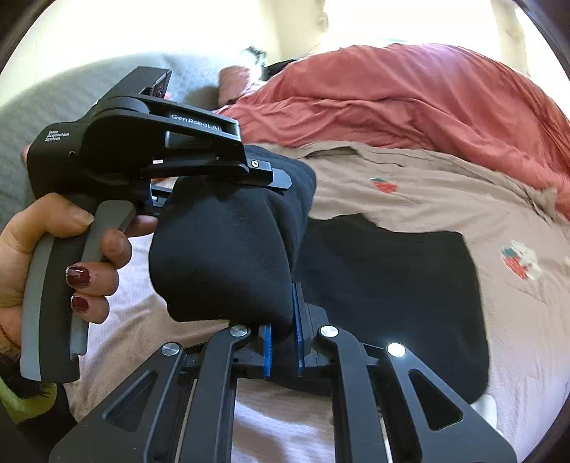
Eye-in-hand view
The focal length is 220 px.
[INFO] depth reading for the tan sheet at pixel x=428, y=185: 37.6 cm
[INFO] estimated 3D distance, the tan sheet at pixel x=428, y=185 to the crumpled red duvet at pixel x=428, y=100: 28.7 cm
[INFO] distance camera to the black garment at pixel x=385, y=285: 20.2 cm
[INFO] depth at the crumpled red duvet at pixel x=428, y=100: 41.7 cm
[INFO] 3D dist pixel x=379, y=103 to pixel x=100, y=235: 64.4 cm
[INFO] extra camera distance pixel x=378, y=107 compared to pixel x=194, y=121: 38.8 cm
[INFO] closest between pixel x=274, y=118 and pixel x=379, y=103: pixel x=379, y=103
